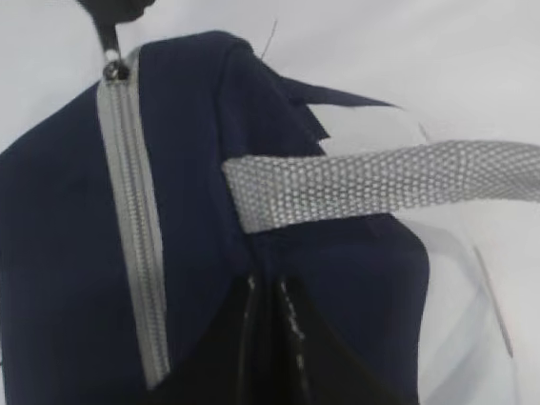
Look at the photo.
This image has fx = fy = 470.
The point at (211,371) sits 3 inches from the camera.
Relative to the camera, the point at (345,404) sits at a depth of 3 inches.
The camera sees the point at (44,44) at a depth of 16 inches.
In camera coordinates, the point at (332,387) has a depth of 3 inches.
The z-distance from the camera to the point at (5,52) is 17 inches.
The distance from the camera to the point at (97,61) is 14 inches.
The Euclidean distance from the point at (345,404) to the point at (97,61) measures 14 inches.
